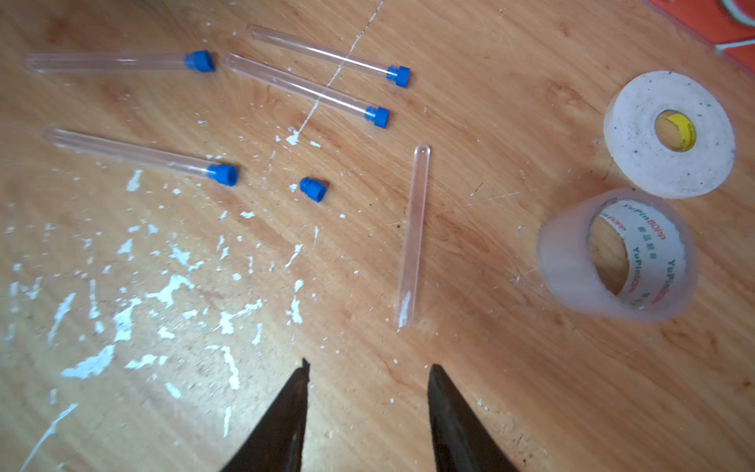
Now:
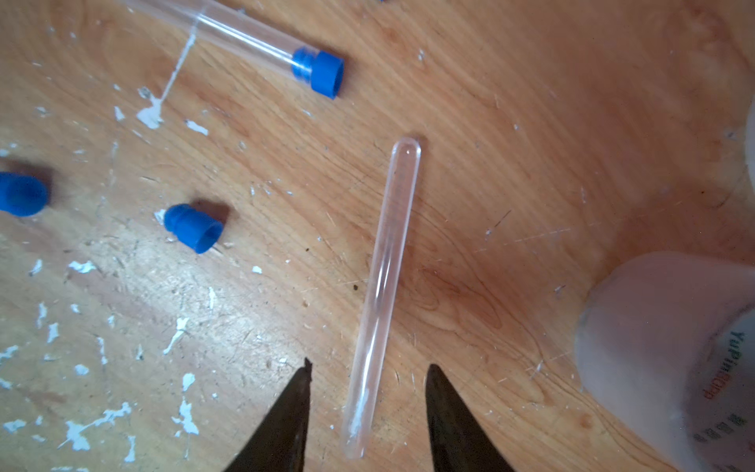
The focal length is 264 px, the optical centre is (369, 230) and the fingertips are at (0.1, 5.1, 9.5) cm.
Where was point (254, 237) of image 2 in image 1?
[341, 198]
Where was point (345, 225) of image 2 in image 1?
[391, 191]
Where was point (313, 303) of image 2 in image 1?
[374, 235]
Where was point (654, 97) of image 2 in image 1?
[549, 125]
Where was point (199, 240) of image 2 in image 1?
[318, 193]
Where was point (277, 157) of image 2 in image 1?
[354, 157]
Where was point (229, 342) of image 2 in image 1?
[325, 259]
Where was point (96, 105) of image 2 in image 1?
[267, 135]
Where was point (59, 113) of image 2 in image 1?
[249, 139]
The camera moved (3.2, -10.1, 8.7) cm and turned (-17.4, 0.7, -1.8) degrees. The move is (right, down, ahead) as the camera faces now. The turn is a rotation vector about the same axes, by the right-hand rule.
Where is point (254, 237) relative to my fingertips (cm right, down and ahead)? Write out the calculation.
Match in image 1: (341, 198)
Lens distortion: small
Without the rotation = (341, 198) rotated by (17.4, -0.7, 1.8) degrees = (337, 110)
Parallax in y = 110 - 237 = -127 px
Pixels from centre = 110 - 230 = -120 px
Depth = (focal length * move down - pixels from centre * move ahead) / parallax = (264 * (-10.1) - (-120) * 8.7) / (-127) = (-2666.4 - (-1044)) / (-127) = -1622.4 / (-127) = 12.8 cm
Right of the camera = (x - centre x) * depth / focal length = (254 - 369) * 12.8 / 264 = -5.6 cm
Down from the camera = (y - centre y) * depth / focal length = (237 - 230) * 12.8 / 264 = 0.3 cm
Offset = (right, down, depth) - fingertips = (-5.6, 0.3, 12.8) - (0.1, 5.1, 9.5) = (-5.7, -4.8, 3.3) cm
If I closed now, would that point be between the fingertips? no
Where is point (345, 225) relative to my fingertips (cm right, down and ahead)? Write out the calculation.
Match in image 1: (391, 191)
Lens distortion: small
Without the rotation = (391, 191) rotated by (17.4, -0.7, 1.8) degrees = (392, 103)
Parallax in y = 103 - 225 = -122 px
Pixels from centre = 103 - 230 = -127 px
Depth = (focal length * move down - pixels from centre * move ahead) / parallax = (264 * (-10.1) - (-127) * 8.7) / (-122) = (-2666.4 - (-1104.9)) / (-122) = -1561.5 / (-122) = 12.8 cm
Right of the camera = (x - centre x) * depth / focal length = (345 - 369) * 12.8 / 264 = -1.2 cm
Down from the camera = (y - centre y) * depth / focal length = (225 - 230) * 12.8 / 264 = -0.2 cm
Offset = (right, down, depth) - fingertips = (-1.2, -0.2, 12.8) - (0.1, 5.1, 9.5) = (-1.3, -5.3, 3.3) cm
If I closed now, would that point be between the fingertips? no
